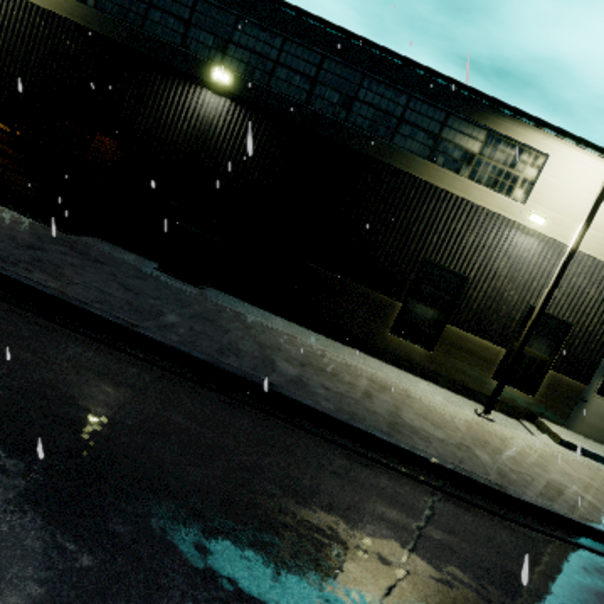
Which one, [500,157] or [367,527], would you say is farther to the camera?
[500,157]

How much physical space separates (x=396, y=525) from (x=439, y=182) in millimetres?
11977

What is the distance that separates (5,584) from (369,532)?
3652 mm

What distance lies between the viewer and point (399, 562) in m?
5.28

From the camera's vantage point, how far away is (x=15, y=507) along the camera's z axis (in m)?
3.88

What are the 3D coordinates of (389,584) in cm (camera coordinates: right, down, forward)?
(84, 270, 481)

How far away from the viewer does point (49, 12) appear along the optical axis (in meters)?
16.6

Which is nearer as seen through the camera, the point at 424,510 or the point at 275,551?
the point at 275,551

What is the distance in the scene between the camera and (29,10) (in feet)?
54.5

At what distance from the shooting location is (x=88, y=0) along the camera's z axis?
16.6 meters

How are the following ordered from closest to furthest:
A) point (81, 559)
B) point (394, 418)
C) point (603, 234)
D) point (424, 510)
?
1. point (81, 559)
2. point (424, 510)
3. point (394, 418)
4. point (603, 234)

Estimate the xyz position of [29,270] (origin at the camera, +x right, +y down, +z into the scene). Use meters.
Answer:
(-4.53, -0.47, 9.29)

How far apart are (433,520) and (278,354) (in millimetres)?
4953

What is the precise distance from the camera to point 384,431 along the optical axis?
8.65 metres

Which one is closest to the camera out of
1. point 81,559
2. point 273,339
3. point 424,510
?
point 81,559

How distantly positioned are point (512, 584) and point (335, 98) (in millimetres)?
13822

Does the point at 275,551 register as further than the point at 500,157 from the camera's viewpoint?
No

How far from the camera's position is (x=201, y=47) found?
16428 mm

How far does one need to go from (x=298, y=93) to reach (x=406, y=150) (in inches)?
138

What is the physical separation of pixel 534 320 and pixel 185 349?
10.00m

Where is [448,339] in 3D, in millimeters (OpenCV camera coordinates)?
(4528, 1212, 16355)

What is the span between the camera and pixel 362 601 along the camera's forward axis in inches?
173

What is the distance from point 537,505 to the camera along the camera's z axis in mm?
8211
